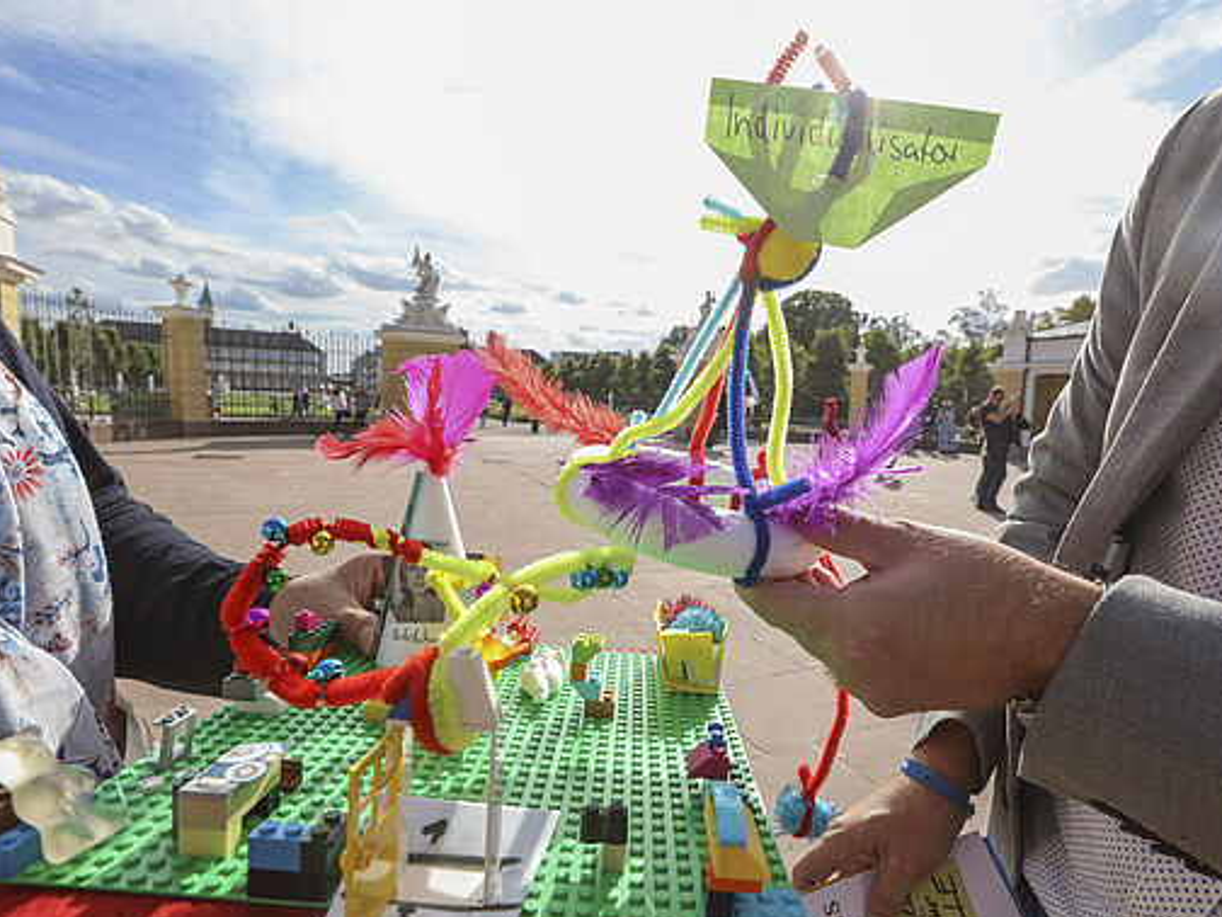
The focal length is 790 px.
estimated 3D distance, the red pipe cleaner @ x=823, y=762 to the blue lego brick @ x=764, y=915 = 8cm
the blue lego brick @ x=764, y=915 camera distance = 23cm
